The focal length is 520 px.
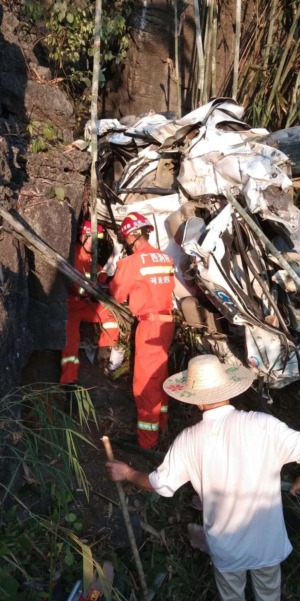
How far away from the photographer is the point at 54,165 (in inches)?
178

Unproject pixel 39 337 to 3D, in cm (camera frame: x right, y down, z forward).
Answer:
(-89, 30, 422)

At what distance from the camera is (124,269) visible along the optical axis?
4595mm

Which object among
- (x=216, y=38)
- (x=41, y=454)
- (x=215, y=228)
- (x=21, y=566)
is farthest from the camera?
(x=216, y=38)

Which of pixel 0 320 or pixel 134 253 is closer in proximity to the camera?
pixel 0 320

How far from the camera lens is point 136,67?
23.4 ft

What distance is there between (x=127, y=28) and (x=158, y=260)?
4.10 metres

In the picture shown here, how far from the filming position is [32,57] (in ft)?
16.0

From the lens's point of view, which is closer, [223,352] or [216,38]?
[223,352]

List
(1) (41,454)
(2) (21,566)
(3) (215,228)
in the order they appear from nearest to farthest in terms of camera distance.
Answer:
(2) (21,566) < (1) (41,454) < (3) (215,228)

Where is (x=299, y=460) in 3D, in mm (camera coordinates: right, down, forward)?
(746, 797, 2616)

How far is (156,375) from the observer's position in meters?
4.60

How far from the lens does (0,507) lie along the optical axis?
2861mm

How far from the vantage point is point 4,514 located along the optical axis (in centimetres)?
289

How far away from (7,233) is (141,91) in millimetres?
4436

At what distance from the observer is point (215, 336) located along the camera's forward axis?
4808 millimetres

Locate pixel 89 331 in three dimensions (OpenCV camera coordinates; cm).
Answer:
(-62, 31, 537)

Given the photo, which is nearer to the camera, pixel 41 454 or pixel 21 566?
pixel 21 566

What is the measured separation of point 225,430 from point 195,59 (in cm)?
612

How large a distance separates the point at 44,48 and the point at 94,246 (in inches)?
123

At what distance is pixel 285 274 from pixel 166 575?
2.39 meters

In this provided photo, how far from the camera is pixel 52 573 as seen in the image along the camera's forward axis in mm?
2674

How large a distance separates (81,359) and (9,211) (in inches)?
72.1
